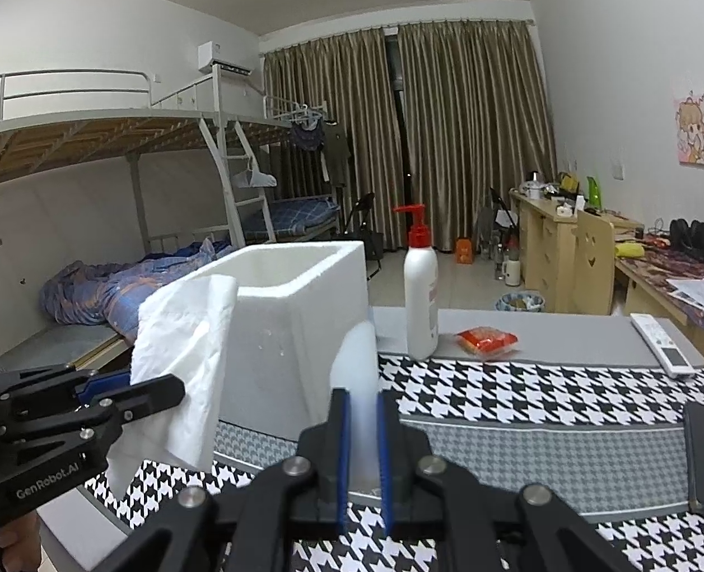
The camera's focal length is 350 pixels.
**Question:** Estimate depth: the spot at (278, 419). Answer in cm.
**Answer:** 31.1

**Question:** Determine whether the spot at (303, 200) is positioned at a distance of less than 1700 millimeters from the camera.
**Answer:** No.

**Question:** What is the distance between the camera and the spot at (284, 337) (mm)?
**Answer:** 269

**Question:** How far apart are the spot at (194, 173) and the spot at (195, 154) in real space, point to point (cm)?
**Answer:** 20.5

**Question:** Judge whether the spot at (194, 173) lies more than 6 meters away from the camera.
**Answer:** No.

